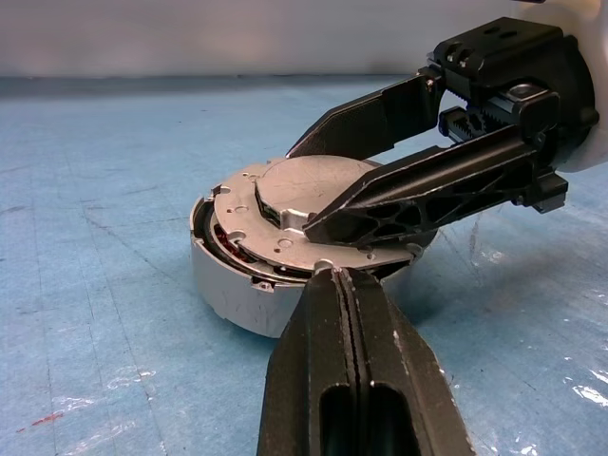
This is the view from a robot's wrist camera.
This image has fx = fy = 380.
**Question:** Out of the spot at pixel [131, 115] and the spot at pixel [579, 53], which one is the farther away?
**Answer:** the spot at pixel [131, 115]

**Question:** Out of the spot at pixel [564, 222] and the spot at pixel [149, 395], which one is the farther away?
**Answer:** the spot at pixel [564, 222]

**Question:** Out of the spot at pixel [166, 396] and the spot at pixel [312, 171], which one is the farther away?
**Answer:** the spot at pixel [312, 171]

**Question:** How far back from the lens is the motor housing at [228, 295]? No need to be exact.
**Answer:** approx. 12 cm

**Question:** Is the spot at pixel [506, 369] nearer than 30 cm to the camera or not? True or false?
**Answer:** true

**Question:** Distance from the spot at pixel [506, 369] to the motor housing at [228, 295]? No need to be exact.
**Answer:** approx. 11 cm

